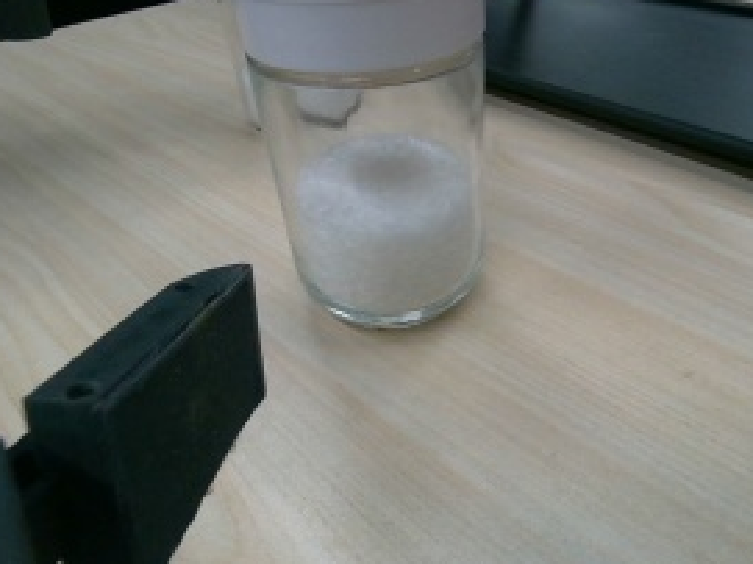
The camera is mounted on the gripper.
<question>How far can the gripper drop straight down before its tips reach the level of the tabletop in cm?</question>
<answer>6 centimetres</answer>
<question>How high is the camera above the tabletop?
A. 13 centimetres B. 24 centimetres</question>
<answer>A</answer>
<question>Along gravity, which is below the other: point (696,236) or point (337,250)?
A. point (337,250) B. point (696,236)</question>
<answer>B</answer>
